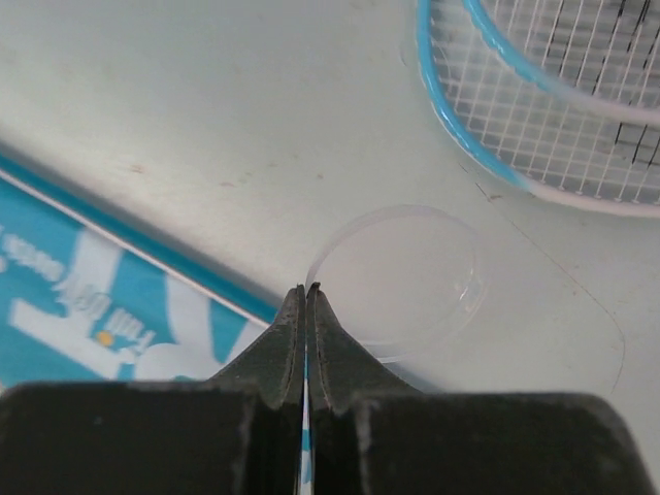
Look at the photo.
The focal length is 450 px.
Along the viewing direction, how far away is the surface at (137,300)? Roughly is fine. 28 cm
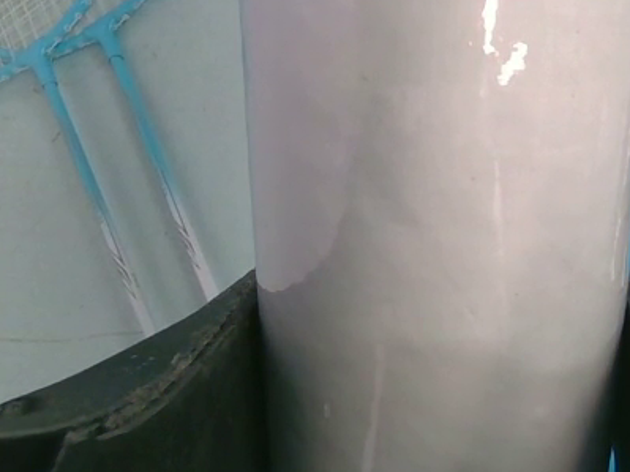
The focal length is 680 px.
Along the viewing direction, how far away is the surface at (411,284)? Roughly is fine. 9 cm
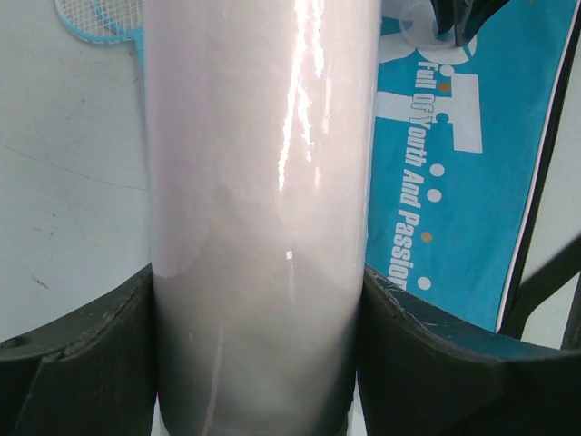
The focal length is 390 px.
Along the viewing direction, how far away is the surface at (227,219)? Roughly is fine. 9 cm
